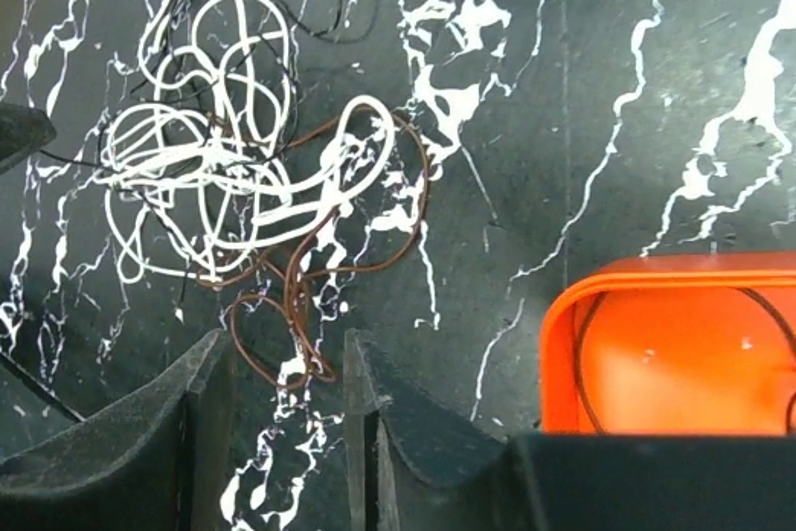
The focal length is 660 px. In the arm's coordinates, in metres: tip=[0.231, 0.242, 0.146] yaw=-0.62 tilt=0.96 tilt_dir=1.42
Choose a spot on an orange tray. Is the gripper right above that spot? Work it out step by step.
Orange tray: pixel (667, 357)
Where the gripper would land: (476, 292)
Offset right in the image ≈ 0.068 m
Offset up in the image ≈ -0.019 m
Image right, in the arm's axes = (cos(yaw), sin(yaw)) = (cos(-0.62), sin(-0.62)) = (0.814, -0.581)
Image up, in the arm's axes = (-sin(yaw), cos(yaw)) = (0.581, 0.814)
Move = offset right × image right + offset up × image up = 0.068 × (0.814, -0.581) + (-0.019) × (0.581, 0.814) = (0.044, -0.055) m
Target = tip + move = (0.231, 0.242) + (0.044, -0.055) = (0.275, 0.187) m
Length of the move = √(0.044² + (-0.055)²) = 0.070 m
Lined up (within 0.02 m)? 0.070 ≥ 0.02, so no
